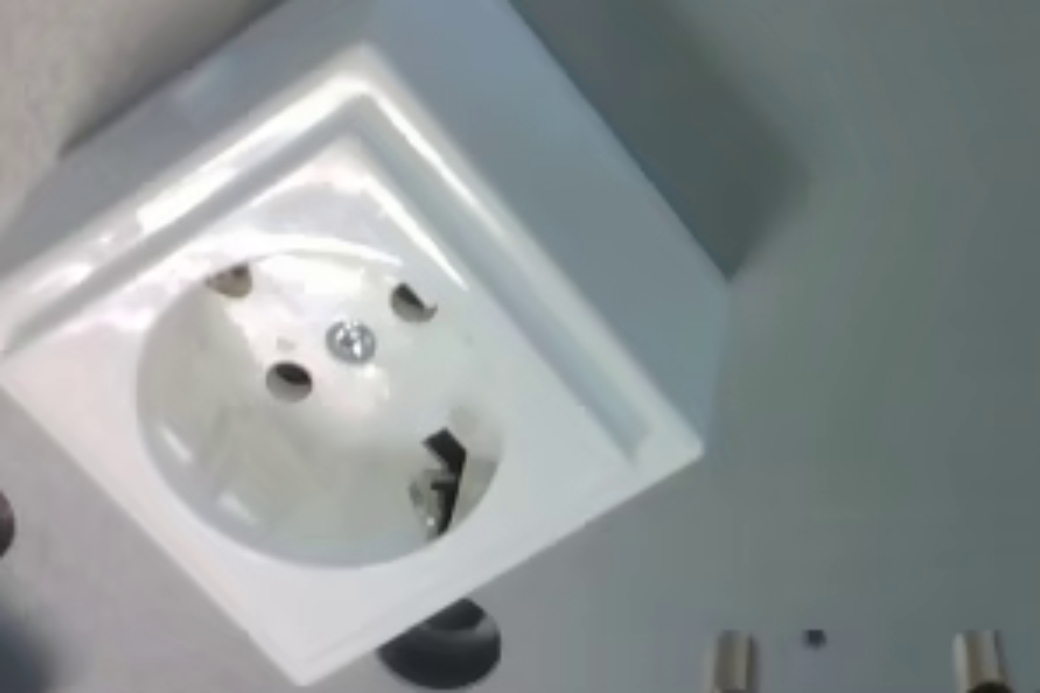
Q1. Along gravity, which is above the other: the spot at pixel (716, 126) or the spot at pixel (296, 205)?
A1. The spot at pixel (296, 205).

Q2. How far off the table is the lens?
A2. 10.1 in.

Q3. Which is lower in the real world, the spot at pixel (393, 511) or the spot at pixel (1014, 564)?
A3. The spot at pixel (1014, 564).

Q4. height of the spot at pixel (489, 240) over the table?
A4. 1.9 in.

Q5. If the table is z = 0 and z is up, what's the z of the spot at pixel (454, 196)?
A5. 1.9 in.

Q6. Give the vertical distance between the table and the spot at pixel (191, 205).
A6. 1.9 in.

